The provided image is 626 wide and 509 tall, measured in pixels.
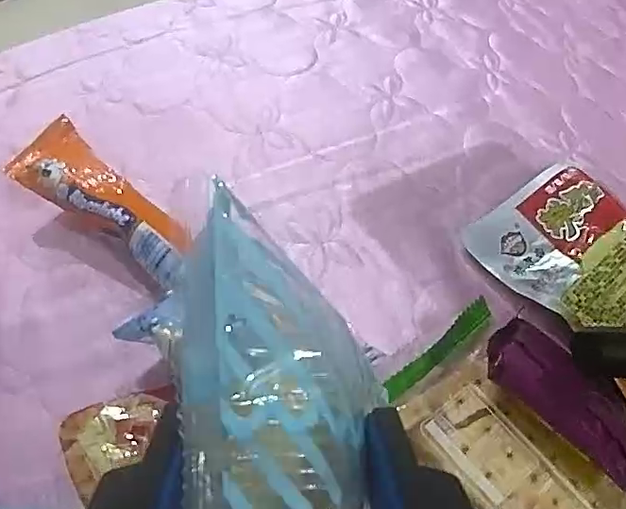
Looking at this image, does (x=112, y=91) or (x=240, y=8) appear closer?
(x=112, y=91)

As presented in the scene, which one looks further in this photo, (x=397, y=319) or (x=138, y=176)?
(x=138, y=176)

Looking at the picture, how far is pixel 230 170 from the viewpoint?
25.9 cm

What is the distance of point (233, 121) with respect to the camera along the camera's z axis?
0.279 meters

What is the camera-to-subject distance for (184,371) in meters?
0.107

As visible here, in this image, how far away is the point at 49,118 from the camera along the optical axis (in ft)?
0.920

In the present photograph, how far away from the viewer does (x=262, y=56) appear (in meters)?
0.312

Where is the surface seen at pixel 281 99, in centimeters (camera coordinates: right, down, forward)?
(-1.5, -8.0, 29.1)

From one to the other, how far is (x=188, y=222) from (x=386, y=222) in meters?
0.084

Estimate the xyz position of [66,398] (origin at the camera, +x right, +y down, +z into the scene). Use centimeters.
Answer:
(-8.9, 5.2, 19.2)

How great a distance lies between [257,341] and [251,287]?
11 millimetres

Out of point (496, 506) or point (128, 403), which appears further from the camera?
point (128, 403)

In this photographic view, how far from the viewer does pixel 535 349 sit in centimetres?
18.3

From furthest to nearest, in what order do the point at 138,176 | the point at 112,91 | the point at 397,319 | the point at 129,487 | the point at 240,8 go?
1. the point at 240,8
2. the point at 112,91
3. the point at 138,176
4. the point at 397,319
5. the point at 129,487

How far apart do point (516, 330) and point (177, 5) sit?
293mm

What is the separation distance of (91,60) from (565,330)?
28.9 centimetres

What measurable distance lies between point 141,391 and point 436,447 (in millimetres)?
104

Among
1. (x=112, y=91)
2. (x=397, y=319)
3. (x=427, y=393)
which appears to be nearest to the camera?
(x=427, y=393)

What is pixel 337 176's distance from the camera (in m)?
0.259

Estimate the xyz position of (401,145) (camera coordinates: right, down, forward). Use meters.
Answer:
(0.043, -0.052, 0.273)

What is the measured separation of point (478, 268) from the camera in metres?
0.232

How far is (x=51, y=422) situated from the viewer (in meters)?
0.186

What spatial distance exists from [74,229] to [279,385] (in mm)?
168
